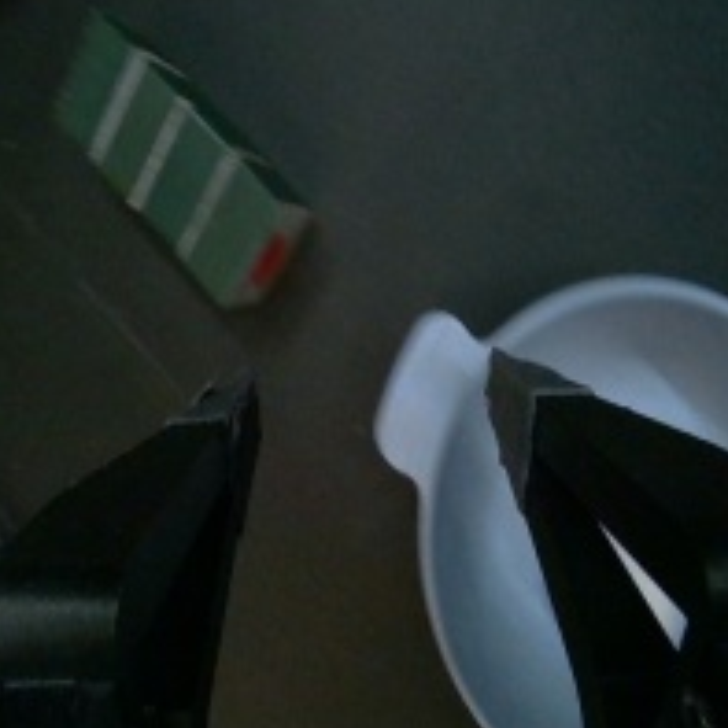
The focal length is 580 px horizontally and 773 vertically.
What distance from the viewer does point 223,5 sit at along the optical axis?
23.7 centimetres

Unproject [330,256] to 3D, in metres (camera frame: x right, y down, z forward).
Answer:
(-0.014, -0.033, 0.233)

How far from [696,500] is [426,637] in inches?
6.61

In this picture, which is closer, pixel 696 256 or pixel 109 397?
pixel 696 256

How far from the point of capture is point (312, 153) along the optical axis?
0.23 meters

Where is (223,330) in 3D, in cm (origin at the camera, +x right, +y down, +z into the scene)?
(-6.0, -1.1, 24.6)

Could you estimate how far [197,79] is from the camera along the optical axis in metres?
0.24

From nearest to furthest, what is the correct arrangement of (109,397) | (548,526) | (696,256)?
(548,526) → (696,256) → (109,397)

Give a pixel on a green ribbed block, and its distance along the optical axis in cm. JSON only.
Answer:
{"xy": [190, 164], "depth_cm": 21.0}

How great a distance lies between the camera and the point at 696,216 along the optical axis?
0.660ft

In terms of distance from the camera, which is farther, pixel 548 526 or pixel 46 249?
pixel 46 249

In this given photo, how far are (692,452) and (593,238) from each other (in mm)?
129

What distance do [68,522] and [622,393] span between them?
186 mm

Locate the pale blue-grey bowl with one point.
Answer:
(685, 360)

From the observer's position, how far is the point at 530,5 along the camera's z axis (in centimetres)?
20.9

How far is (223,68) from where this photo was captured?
23.9cm

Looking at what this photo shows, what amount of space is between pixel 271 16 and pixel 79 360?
0.14 metres

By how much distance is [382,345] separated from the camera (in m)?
0.23

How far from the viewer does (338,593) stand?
0.793 feet
